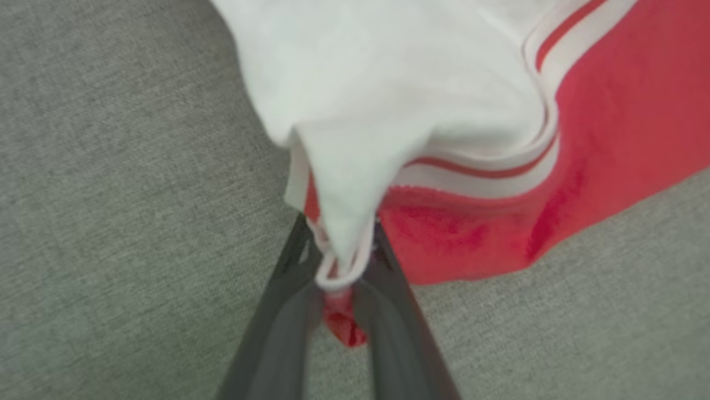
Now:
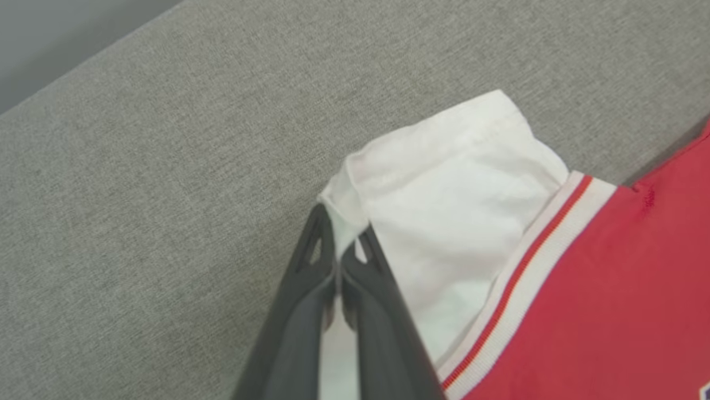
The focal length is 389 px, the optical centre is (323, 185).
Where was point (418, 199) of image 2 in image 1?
out of view
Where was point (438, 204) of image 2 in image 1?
out of view
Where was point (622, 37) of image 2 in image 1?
out of view
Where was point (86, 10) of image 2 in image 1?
out of view
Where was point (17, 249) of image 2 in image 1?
out of view
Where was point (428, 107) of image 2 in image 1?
out of view
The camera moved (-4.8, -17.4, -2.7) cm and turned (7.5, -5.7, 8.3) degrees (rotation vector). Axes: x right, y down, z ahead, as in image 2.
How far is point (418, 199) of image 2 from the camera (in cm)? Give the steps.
In image 1: out of view, so can't triangulate
Estimated depth: about 15.7 cm
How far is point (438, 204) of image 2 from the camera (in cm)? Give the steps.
In image 1: out of view, so can't triangulate
Estimated depth: about 15.8 cm
